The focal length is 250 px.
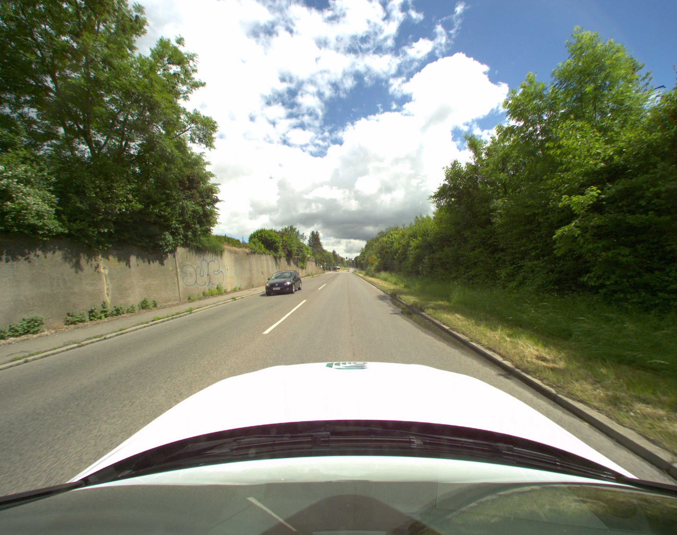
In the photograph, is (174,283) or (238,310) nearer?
(238,310)

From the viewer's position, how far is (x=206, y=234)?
16.0 m

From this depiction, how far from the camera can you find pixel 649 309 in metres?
5.80

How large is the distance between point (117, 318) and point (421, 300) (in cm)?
1116

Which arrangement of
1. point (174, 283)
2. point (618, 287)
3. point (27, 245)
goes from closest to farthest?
point (618, 287), point (27, 245), point (174, 283)

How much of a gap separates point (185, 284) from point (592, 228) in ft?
53.8

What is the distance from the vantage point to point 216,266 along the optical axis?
16.9 m

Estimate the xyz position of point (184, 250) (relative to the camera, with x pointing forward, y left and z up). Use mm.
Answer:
(13660, 8584, 841)

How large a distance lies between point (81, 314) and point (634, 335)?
13391mm

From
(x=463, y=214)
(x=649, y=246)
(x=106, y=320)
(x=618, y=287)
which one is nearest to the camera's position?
(x=649, y=246)

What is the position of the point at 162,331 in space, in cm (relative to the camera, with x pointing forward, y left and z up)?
(707, 505, -179)

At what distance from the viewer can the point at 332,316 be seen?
7939 millimetres

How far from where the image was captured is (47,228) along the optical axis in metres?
7.19

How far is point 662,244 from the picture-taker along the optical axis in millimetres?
5316

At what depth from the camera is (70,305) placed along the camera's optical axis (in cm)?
780

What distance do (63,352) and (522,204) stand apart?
12802 mm

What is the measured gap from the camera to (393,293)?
43.3ft

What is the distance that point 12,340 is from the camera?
6123 mm

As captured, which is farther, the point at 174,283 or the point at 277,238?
the point at 277,238

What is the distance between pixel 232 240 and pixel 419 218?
70.1 ft

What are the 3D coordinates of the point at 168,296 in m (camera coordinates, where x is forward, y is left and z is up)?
(12.10, 8.34, -1.41)

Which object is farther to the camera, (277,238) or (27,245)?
(277,238)

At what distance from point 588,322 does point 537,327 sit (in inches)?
44.7
